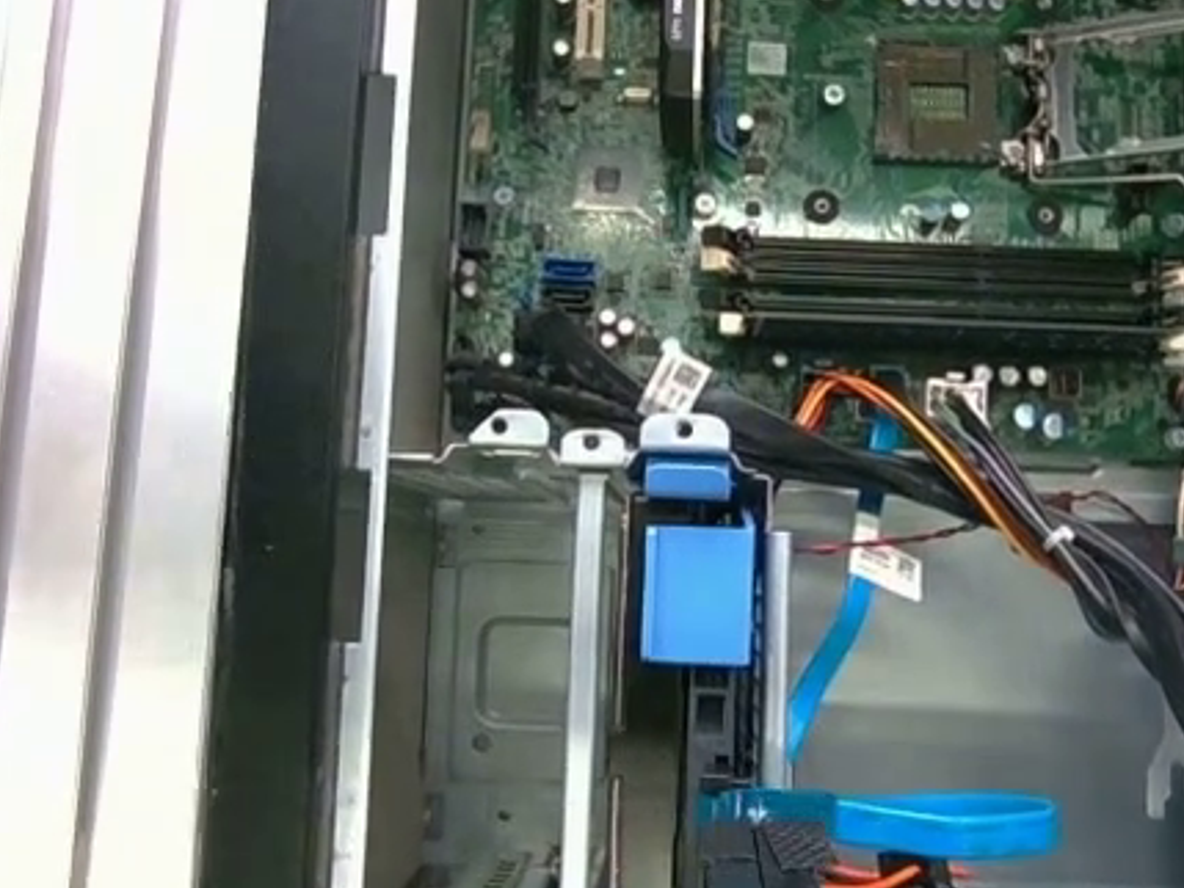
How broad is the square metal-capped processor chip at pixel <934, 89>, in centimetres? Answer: 4 centimetres
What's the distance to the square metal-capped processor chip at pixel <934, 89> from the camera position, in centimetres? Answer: 37 centimetres
